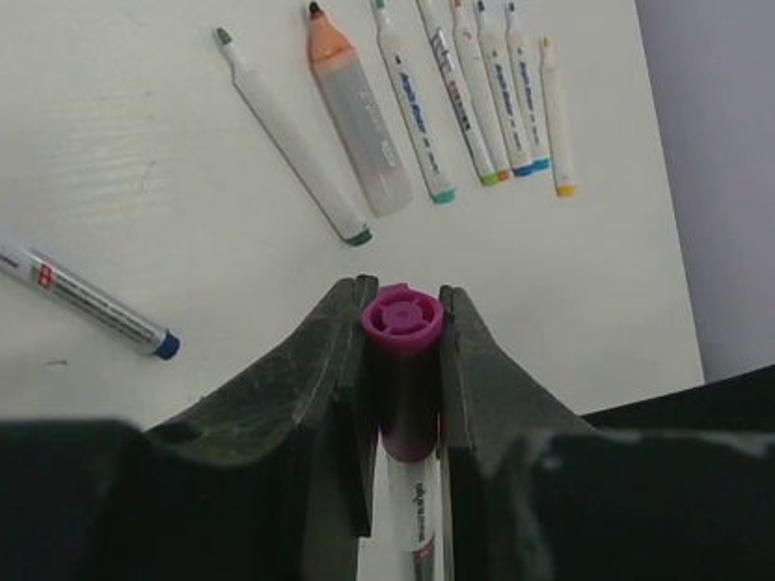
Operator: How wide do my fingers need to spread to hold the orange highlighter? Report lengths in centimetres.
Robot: 2.1
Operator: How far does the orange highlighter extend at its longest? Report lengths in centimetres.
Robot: 10.2
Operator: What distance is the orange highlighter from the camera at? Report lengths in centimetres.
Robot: 32.3
